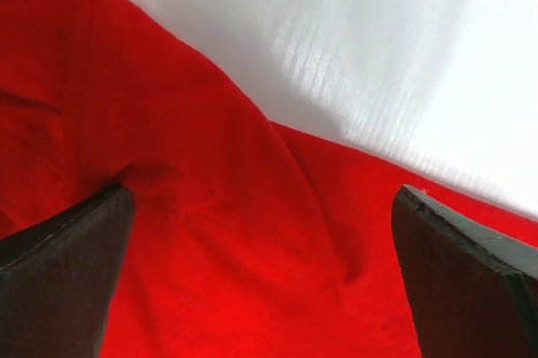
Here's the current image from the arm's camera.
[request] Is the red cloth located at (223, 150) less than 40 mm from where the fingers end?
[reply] yes
